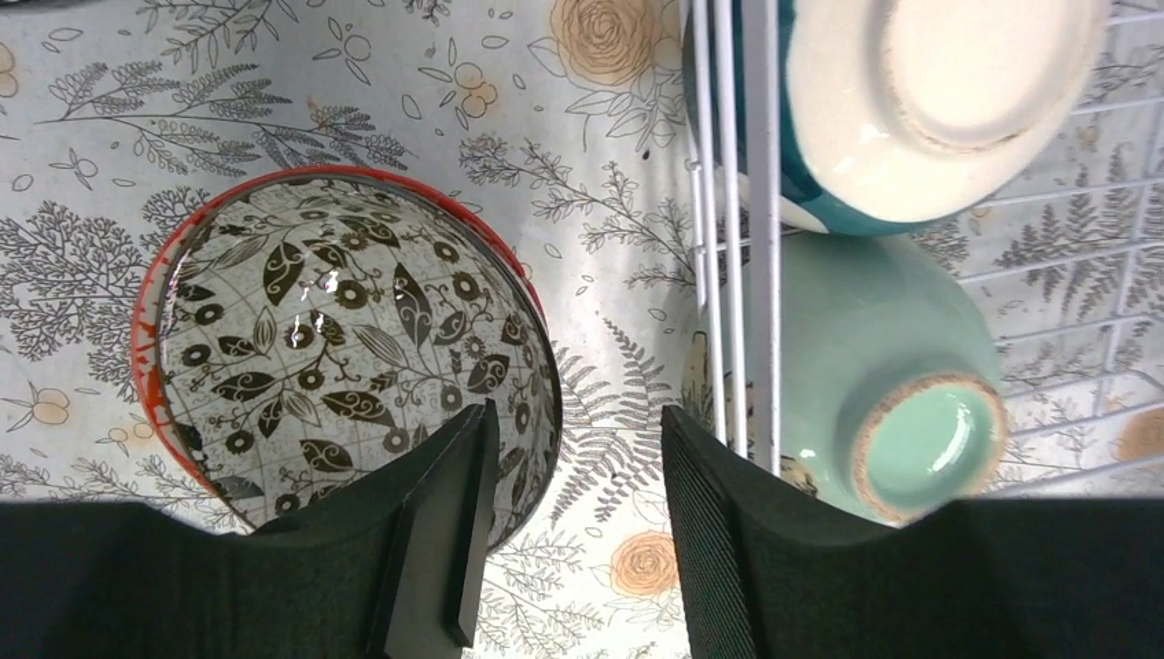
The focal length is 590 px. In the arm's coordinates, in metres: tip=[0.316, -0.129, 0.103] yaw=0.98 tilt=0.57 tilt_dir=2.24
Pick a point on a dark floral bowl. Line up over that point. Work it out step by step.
Dark floral bowl: at (341, 319)
Where the gripper would land: (571, 397)
Gap right in the image ≈ -0.066 m
Gap up in the image ≈ 0.009 m
Image right, in the arm's axes = (cos(yaw), sin(yaw)) = (cos(0.98), sin(0.98)) = (0.557, 0.830)
Image up, in the arm's axes = (-sin(yaw), cos(yaw)) = (-0.830, 0.557)
Move = gap right × image right + gap up × image up = -0.066 × (0.557, 0.830) + 0.009 × (-0.830, 0.557) = (-0.044, -0.050) m
Target = tip + move = (0.316, -0.129) + (-0.044, -0.050) = (0.272, -0.179) m
Distance to move = √((-0.044)² + (-0.050)²) = 0.067 m
Lined up already (within 0.02 m)? 0.067 ≥ 0.02, so no
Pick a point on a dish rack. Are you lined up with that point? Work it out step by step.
Dish rack: at (1126, 479)
Where the gripper would land: (571, 397)
Gap right in the image ≈ 0.334 m
Gap up in the image ≈ -0.117 m
Image right, in the arm's axes = (cos(yaw), sin(yaw)) = (cos(0.98), sin(0.98)) = (0.557, 0.830)
Image up, in the arm's axes = (-sin(yaw), cos(yaw)) = (-0.830, 0.557)
Move = gap right × image right + gap up × image up = 0.334 × (0.557, 0.830) + (-0.117) × (-0.830, 0.557) = (0.283, 0.212) m
Target = tip + move = (0.316, -0.129) + (0.283, 0.212) = (0.599, 0.083) m
Distance to move = √(0.283² + 0.212²) = 0.354 m
Lined up (within 0.02 m)? 0.354 ≥ 0.02, so no
